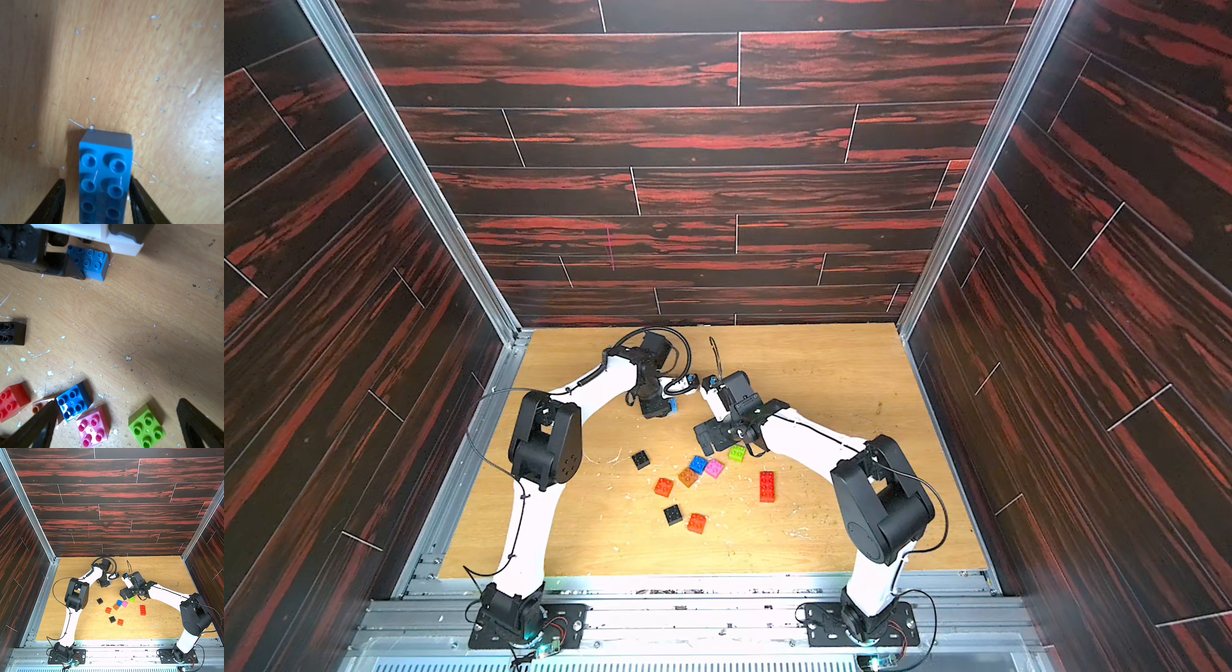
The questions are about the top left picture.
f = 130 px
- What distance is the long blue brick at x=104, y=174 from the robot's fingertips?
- 26 mm
